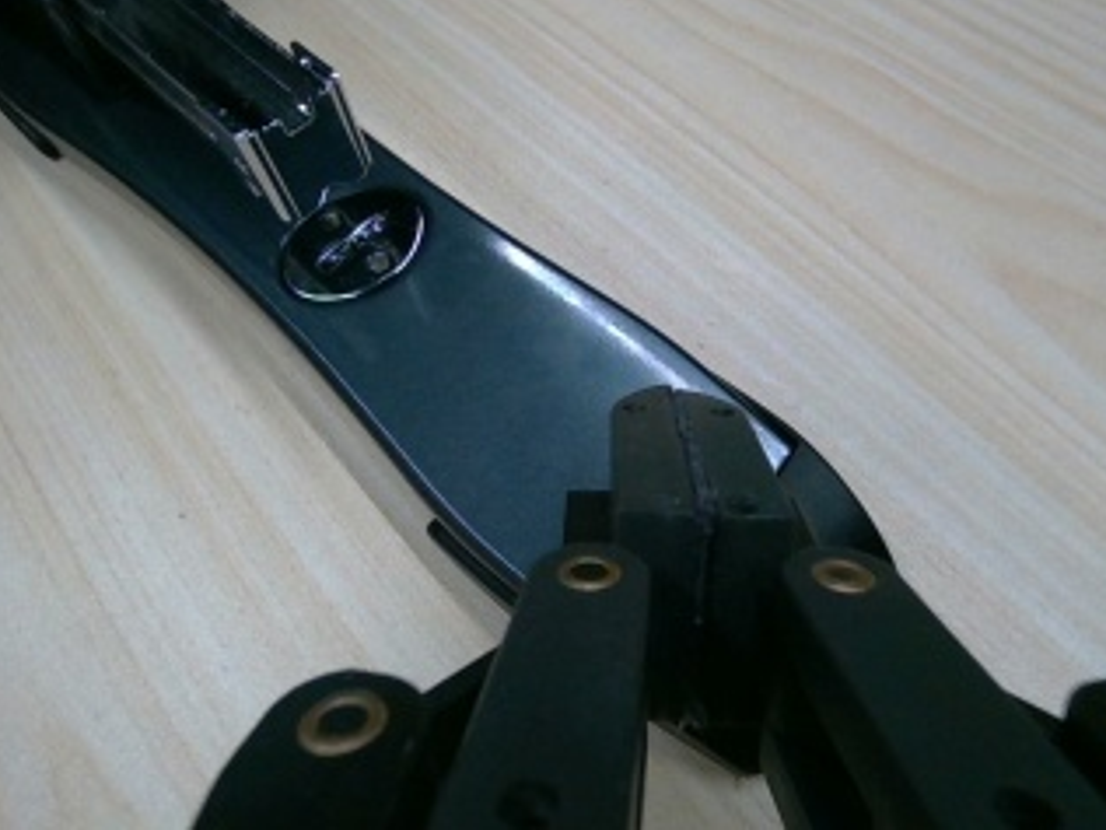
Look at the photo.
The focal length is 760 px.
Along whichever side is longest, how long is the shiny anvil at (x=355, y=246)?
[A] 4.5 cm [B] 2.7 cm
B
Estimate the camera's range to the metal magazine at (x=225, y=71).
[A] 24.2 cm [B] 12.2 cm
B
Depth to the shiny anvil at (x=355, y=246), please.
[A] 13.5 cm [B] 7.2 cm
A
